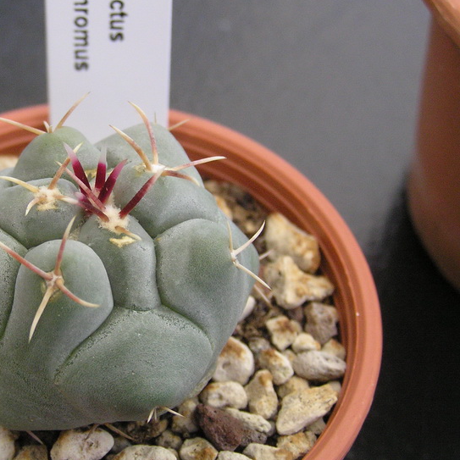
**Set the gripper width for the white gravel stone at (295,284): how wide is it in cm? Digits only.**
0.7

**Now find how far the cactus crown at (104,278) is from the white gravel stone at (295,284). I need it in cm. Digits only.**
5.2

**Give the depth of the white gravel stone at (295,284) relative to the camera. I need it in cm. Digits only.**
17.5

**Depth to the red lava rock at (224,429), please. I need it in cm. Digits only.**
15.7

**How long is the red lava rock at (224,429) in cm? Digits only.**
1.1

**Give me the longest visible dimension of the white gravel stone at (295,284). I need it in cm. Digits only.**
1.1

